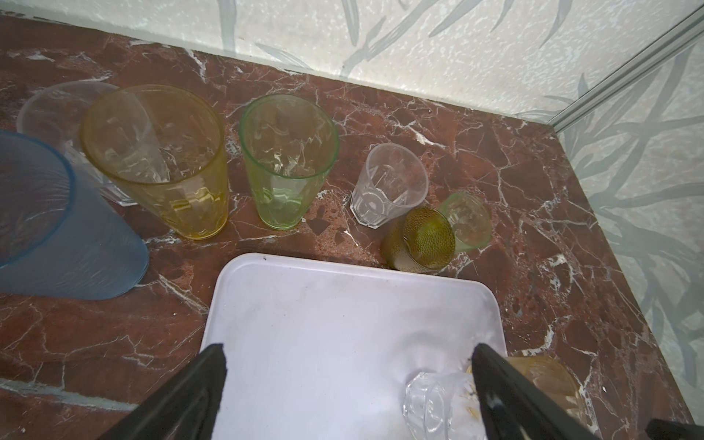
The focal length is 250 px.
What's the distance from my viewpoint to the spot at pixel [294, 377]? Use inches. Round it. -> 10 inches from the camera.
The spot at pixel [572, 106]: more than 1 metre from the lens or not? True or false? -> False.
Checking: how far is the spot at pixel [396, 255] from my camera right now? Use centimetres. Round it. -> Looks like 31 centimetres.
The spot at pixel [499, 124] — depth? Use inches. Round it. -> Looks like 23 inches.
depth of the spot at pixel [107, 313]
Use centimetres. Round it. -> I'd estimate 24 centimetres.
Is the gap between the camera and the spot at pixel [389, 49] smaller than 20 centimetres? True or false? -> False.
